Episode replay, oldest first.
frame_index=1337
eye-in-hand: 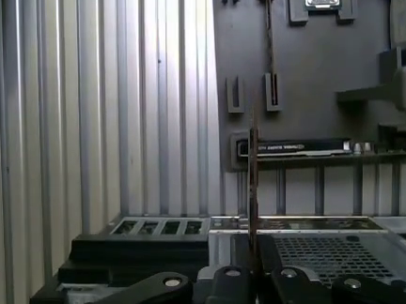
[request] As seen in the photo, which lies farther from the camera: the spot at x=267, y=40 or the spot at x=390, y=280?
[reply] the spot at x=267, y=40
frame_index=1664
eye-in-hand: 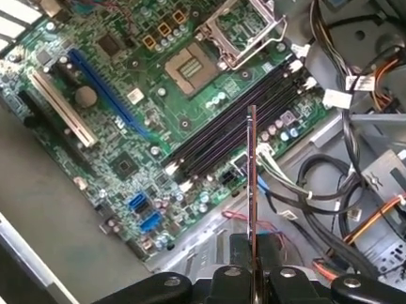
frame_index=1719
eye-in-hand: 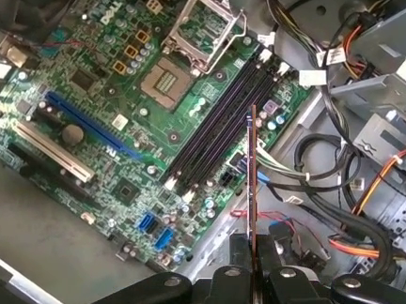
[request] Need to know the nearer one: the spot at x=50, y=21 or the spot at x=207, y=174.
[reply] the spot at x=50, y=21
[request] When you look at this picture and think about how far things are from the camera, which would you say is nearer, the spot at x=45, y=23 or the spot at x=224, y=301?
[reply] the spot at x=224, y=301
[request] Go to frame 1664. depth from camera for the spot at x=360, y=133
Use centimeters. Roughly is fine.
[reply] approximately 35 cm
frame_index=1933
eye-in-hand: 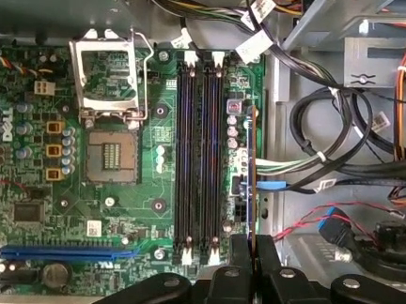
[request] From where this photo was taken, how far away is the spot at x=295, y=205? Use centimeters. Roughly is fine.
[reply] approximately 31 cm
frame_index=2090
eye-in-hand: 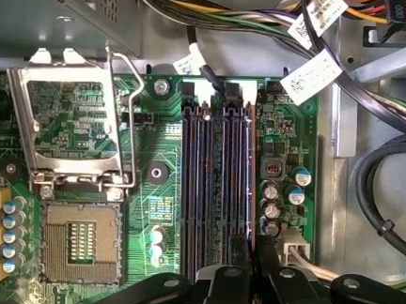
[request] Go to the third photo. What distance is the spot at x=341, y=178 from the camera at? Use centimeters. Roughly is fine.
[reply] approximately 35 cm
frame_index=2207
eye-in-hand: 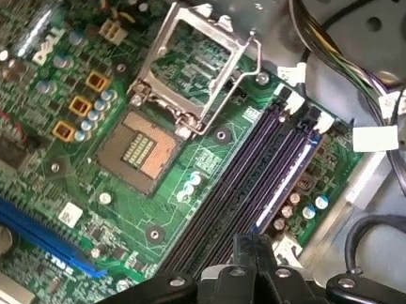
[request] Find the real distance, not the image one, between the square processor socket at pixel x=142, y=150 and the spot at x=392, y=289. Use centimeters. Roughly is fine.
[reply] approximately 17 cm
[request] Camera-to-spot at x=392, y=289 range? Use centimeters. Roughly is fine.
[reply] approximately 10 cm
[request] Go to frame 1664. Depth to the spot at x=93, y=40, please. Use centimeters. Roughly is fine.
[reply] approximately 36 cm
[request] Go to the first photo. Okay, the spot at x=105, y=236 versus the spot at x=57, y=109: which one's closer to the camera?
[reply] the spot at x=105, y=236
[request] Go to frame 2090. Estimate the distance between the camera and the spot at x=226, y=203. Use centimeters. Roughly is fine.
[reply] approximately 18 cm
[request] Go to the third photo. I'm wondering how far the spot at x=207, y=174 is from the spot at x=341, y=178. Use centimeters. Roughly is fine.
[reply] approximately 13 cm
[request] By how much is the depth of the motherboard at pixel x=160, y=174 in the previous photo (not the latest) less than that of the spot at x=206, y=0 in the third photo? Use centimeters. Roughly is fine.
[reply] 14 cm
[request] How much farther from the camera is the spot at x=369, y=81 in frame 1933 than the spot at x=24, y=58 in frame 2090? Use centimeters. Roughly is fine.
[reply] 5 cm
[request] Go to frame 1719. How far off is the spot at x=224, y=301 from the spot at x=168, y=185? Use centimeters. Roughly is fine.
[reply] approximately 26 cm
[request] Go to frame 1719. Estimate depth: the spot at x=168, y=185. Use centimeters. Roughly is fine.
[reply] approximately 35 cm
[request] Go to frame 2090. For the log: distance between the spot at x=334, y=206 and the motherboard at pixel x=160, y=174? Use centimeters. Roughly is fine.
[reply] approximately 9 cm
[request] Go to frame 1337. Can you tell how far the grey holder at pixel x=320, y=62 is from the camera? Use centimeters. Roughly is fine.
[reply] approximately 35 cm
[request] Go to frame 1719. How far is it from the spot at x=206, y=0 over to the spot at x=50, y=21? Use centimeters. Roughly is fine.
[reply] approximately 13 cm
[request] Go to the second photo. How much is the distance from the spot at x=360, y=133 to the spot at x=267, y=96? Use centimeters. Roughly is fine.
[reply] approximately 10 cm
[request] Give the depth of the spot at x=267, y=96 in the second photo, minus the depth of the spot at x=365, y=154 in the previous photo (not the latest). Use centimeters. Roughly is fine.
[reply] 15 cm
